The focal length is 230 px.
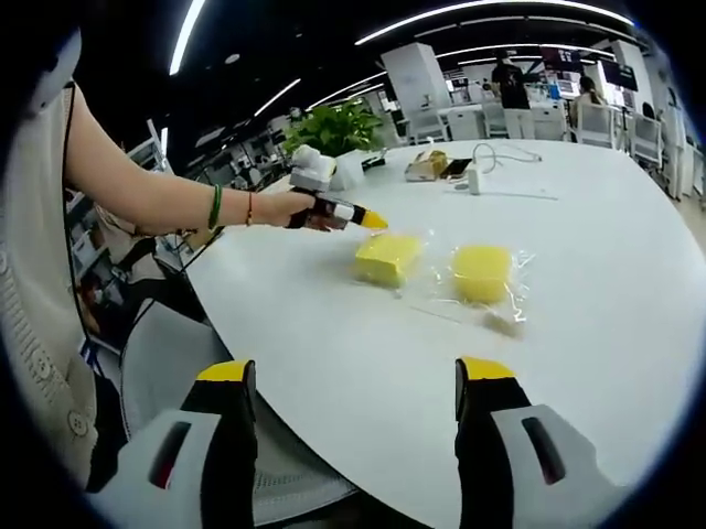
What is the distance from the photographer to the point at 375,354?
26.2 cm

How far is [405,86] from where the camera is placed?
4050 millimetres

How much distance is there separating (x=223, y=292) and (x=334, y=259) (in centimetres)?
33.0

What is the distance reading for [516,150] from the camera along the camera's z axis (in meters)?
0.63

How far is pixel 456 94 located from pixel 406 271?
5.87 meters

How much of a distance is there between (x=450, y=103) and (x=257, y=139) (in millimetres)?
4762

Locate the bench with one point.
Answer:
(617, 287)

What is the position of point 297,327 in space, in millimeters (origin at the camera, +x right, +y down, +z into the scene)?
(-90, 105, 348)

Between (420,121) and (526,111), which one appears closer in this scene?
(526,111)

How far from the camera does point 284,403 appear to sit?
24.1 centimetres

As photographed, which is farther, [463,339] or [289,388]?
[289,388]

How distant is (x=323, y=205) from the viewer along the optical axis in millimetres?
381

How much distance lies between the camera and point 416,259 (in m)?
0.36

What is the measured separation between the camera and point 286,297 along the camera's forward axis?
0.43m

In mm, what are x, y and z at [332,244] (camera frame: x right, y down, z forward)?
(-50, -39, 528)

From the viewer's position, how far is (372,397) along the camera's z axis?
217mm

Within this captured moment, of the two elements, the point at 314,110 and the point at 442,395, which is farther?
the point at 314,110

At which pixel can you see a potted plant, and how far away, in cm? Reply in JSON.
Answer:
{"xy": [337, 123], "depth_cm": 69.6}

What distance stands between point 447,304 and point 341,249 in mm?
271
